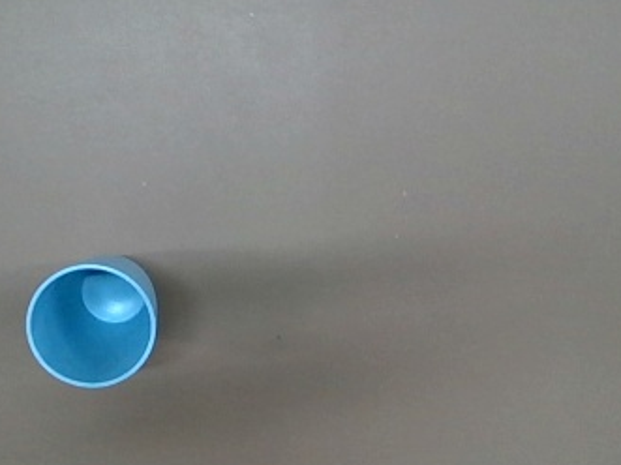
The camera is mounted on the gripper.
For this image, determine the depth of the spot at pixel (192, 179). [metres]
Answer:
approximately 0.536 m
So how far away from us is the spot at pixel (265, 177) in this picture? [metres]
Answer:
approximately 0.543 m
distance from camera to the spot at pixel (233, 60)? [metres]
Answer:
approximately 0.526 m
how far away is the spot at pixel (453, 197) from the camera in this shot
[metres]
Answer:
approximately 0.564 m
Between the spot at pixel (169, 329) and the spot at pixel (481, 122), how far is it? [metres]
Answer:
approximately 0.283 m
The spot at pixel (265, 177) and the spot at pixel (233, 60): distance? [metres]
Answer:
approximately 0.088 m
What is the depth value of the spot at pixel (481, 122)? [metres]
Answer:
approximately 0.557 m
